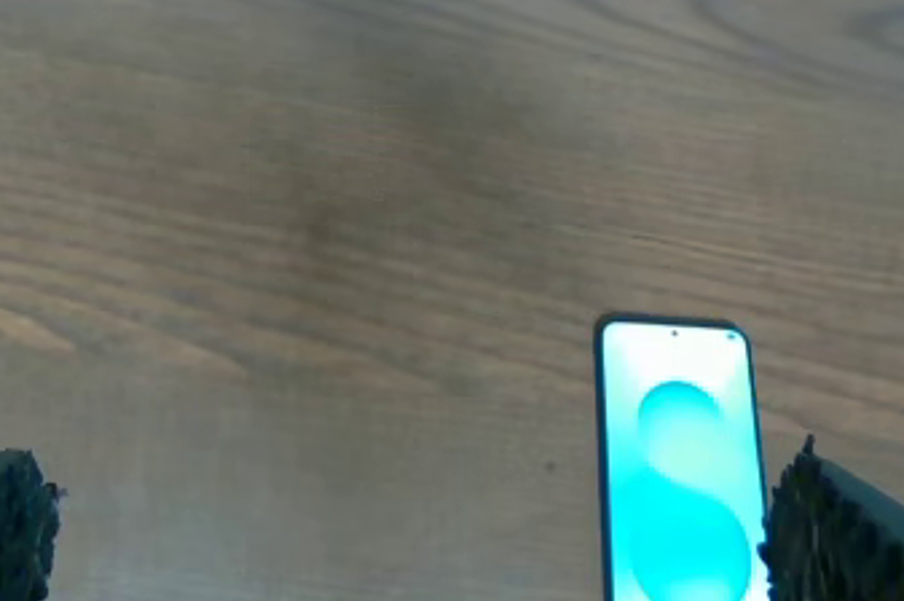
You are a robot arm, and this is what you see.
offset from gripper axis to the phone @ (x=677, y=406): 11.9 cm right, then 19.2 cm down.
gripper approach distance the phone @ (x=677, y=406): 24.7 cm.
